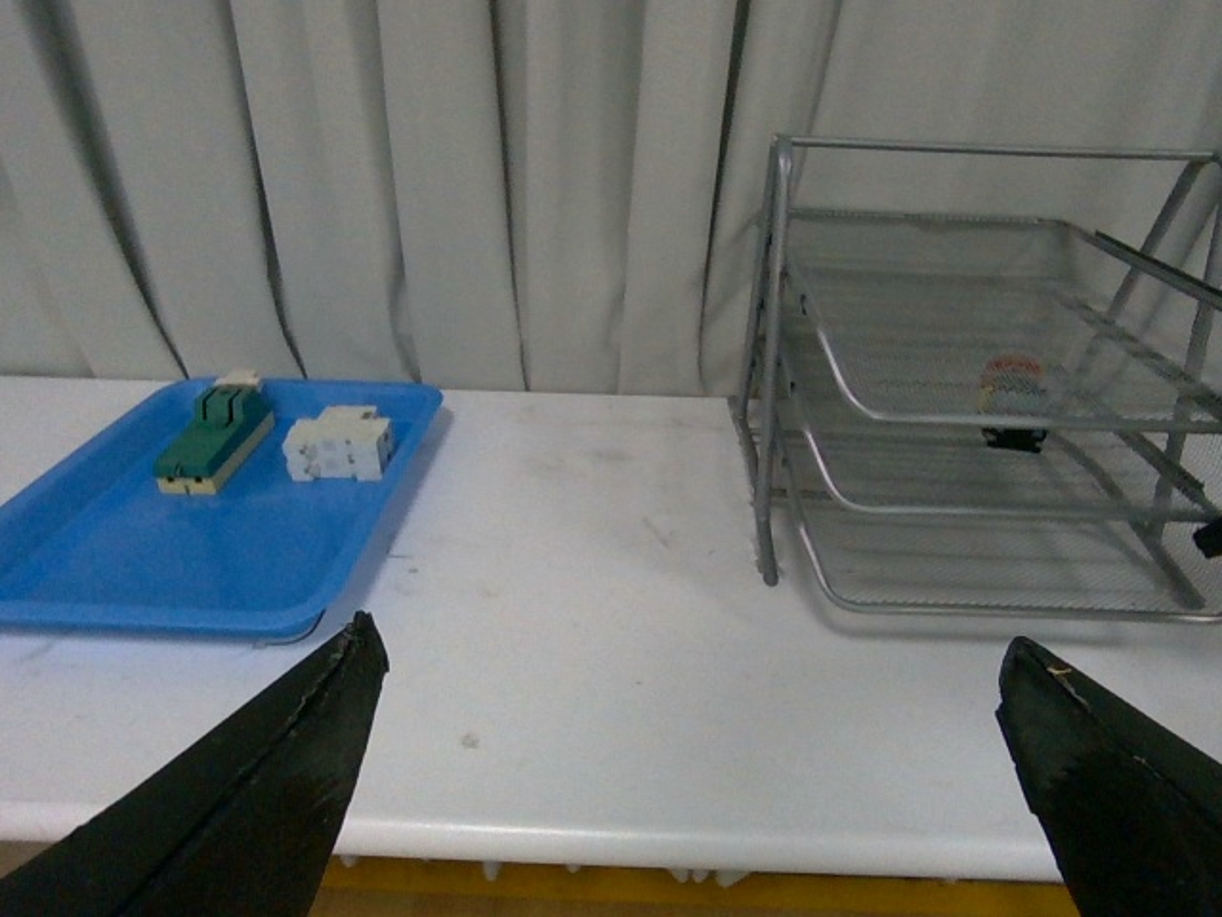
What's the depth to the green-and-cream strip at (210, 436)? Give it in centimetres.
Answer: 62.2 centimetres
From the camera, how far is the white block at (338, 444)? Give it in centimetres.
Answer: 60.1 centimetres
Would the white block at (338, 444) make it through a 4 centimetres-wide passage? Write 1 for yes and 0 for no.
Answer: 0
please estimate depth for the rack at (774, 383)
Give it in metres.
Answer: 0.529 metres
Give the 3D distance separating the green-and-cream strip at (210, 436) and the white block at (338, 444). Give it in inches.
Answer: 4.6 inches
